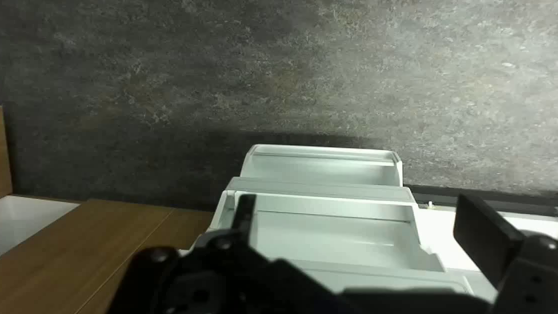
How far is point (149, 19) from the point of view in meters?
1.369

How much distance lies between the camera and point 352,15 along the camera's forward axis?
49.19 inches

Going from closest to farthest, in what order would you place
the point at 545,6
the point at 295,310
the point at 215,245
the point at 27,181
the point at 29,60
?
the point at 295,310 < the point at 215,245 < the point at 545,6 < the point at 29,60 < the point at 27,181

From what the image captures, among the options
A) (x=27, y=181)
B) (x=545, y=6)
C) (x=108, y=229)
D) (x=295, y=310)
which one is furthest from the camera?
(x=27, y=181)

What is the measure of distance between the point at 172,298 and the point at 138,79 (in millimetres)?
1484

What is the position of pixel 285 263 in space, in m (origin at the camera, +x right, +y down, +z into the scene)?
(0.002, 0.028, 0.097)

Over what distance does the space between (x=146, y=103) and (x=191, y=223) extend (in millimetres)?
512

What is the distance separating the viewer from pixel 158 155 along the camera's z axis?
154.3cm

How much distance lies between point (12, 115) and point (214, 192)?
907 millimetres

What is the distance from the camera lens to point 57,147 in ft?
5.206

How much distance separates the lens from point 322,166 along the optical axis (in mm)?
1138

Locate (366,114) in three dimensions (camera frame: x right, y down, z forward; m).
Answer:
(0.319, -0.155, 1.340)

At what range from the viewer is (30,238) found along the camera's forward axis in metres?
1.252

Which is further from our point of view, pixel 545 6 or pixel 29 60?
pixel 29 60

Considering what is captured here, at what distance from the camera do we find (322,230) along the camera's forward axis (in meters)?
0.867

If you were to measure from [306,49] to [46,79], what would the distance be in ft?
3.456

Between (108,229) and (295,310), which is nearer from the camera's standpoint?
(295,310)

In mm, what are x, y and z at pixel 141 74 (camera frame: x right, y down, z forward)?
(-535, -323, 1441)

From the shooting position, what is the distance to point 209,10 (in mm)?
1329

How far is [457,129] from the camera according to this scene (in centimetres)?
127.3

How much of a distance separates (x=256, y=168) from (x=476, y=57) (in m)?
0.807

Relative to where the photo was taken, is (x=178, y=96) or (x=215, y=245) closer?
(x=215, y=245)

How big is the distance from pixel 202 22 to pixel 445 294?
1.396 m
